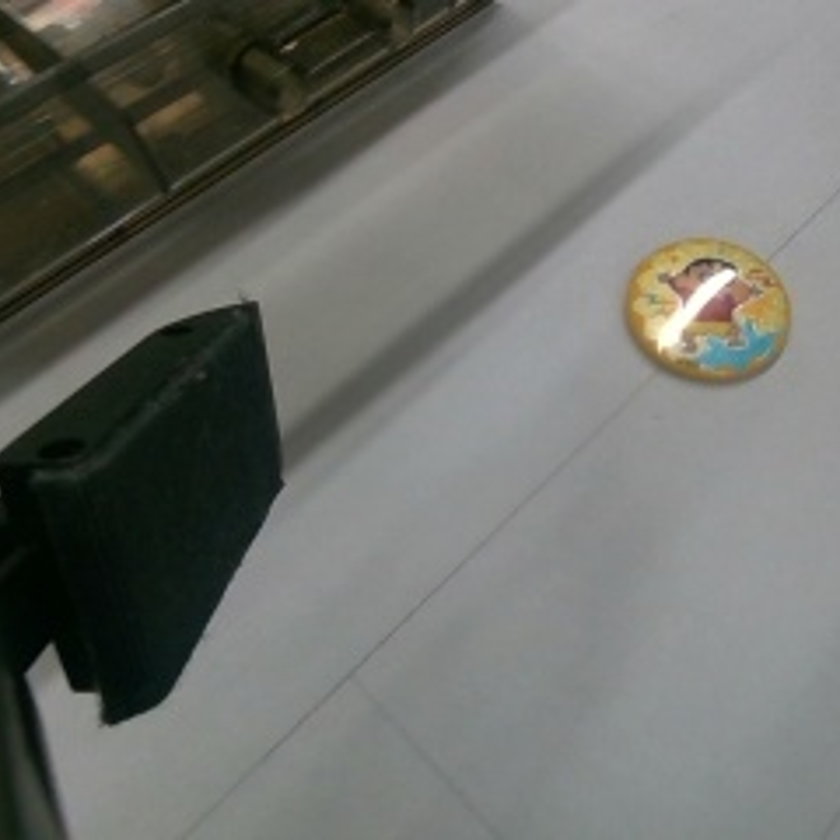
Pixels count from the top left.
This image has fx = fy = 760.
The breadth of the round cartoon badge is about 4.3 centimetres.
